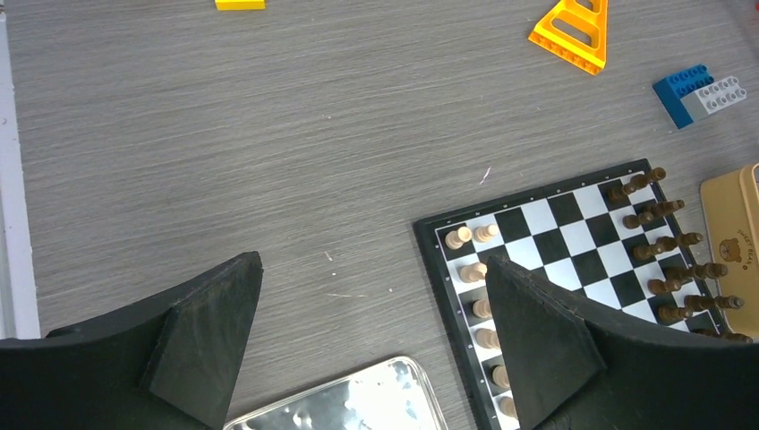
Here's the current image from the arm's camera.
the chessboard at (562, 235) camera distance: 39 cm
left or right from the jaws to the chessboard: right
the shiny silver tray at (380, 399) observed depth: 34 cm
